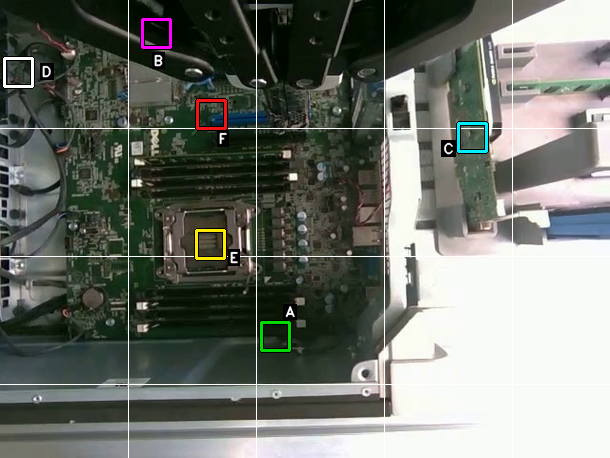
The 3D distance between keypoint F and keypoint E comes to 0.13 metres.
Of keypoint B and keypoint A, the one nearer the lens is keypoint B.
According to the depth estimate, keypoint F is 0.37 metres from the camera.
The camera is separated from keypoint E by 0.36 metres.
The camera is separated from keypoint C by 0.32 metres.
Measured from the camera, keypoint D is 0.35 metres away.
